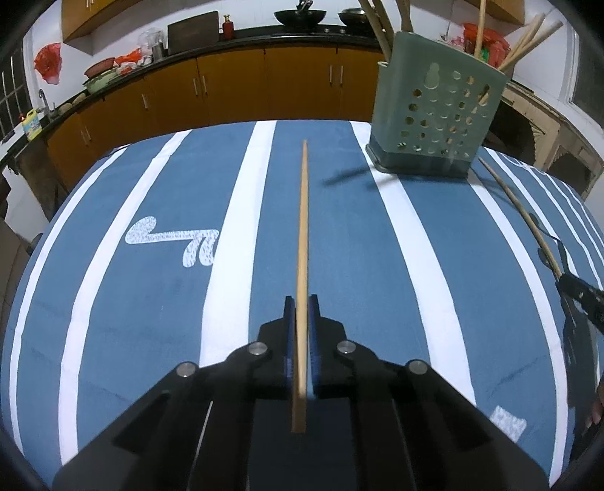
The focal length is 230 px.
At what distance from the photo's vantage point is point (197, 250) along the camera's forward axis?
0.158 m

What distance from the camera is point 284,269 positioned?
14.9 centimetres

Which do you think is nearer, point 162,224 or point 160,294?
point 160,294

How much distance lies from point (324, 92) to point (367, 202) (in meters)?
1.230

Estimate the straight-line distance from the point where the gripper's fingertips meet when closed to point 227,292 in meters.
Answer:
0.047

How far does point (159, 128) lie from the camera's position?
1.182m

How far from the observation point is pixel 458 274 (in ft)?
0.472

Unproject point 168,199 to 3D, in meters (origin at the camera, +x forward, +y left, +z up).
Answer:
(0.195, 0.129, 0.045)

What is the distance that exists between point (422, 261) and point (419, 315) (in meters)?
0.043

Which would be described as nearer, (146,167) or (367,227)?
(367,227)

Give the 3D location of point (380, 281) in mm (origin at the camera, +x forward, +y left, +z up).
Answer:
(143, -51, -23)

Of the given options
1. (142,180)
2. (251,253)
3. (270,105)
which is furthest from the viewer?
(270,105)

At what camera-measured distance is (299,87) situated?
107.0 centimetres

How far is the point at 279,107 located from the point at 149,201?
4.053 feet

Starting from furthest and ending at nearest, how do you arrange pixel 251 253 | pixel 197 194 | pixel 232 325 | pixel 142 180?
pixel 142 180 > pixel 197 194 > pixel 251 253 > pixel 232 325

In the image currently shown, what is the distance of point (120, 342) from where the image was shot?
0.110 metres

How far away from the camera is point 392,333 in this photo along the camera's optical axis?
0.397 feet

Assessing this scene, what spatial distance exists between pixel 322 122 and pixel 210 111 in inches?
47.72

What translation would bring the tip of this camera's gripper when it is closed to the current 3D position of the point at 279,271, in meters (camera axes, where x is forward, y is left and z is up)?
(0.018, 0.014, 0.019)

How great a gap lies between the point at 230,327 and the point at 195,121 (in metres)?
1.485

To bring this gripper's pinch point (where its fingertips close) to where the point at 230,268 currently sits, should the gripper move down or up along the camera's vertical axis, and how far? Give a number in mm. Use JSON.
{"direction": "up", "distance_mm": 20}

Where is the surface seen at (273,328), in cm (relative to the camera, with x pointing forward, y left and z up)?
(9.4, 1.2, -3.5)

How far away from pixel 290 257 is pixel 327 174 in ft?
0.335

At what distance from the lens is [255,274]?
0.147 m

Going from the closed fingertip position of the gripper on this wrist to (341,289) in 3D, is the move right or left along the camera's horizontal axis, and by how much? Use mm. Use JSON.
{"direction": "right", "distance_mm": 25}

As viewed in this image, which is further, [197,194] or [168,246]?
[197,194]

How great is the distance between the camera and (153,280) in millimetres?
141
